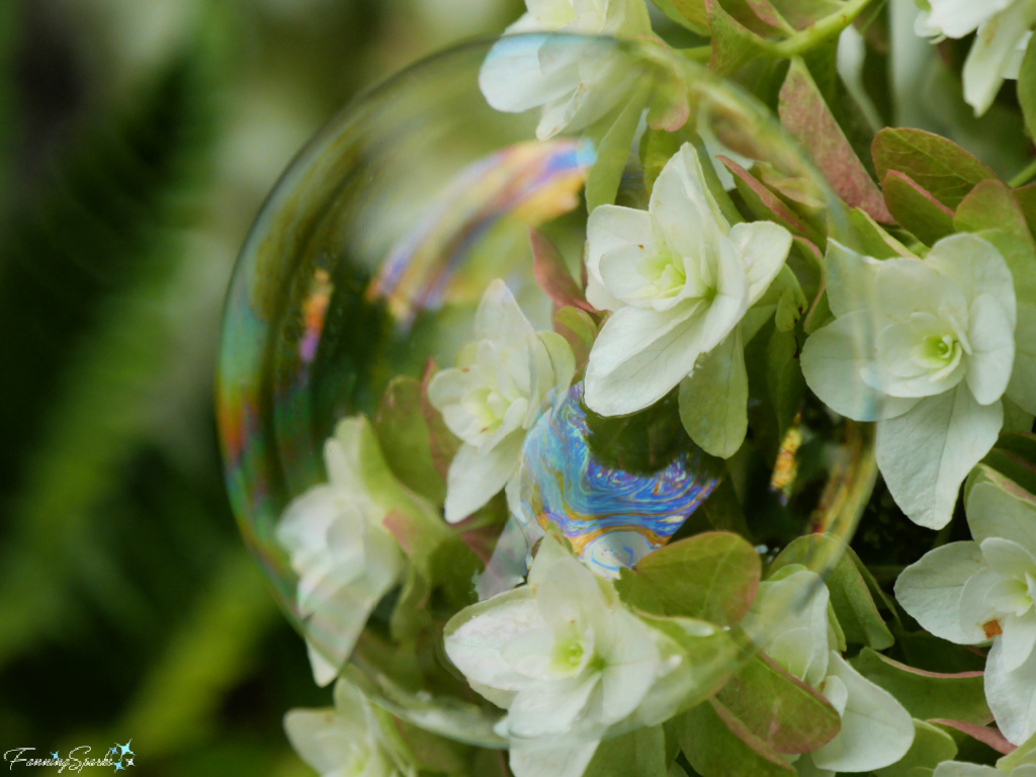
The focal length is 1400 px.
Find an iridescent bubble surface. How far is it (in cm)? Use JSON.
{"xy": [409, 320], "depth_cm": 21.0}
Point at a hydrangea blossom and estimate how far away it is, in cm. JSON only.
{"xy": [673, 287], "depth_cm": 18.2}
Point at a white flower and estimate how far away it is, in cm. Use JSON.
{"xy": [920, 362], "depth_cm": 18.5}
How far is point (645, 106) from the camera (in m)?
0.199
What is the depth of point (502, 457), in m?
0.196
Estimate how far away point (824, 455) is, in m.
0.192
